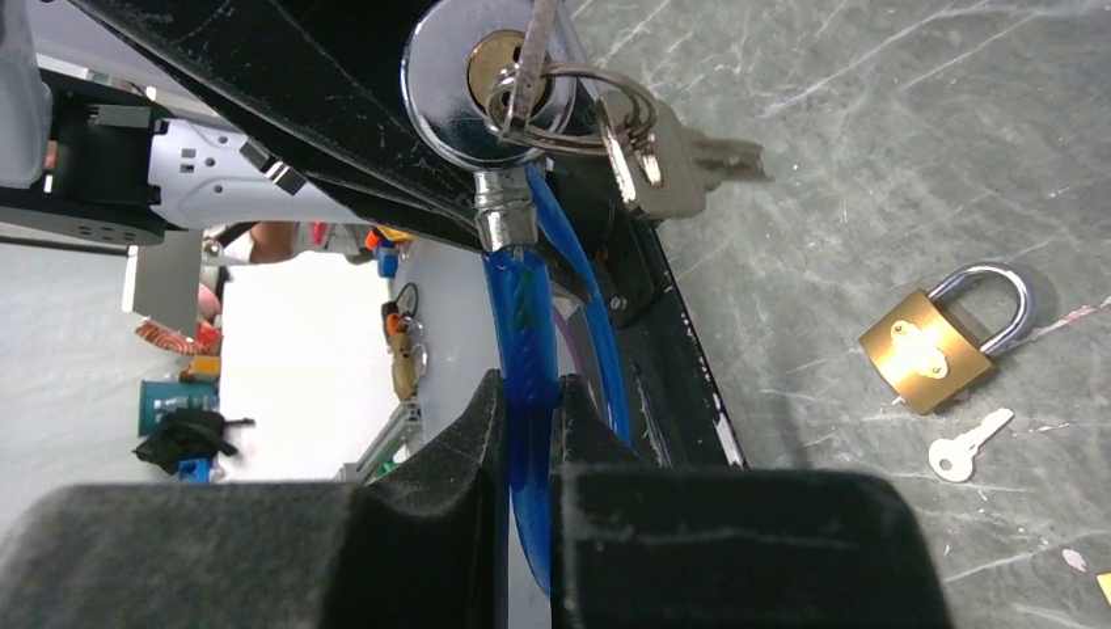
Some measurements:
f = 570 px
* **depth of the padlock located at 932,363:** 26 centimeters
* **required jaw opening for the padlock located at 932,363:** 5 centimeters
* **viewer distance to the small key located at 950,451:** 27 centimeters
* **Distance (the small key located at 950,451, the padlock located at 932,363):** 4 centimeters
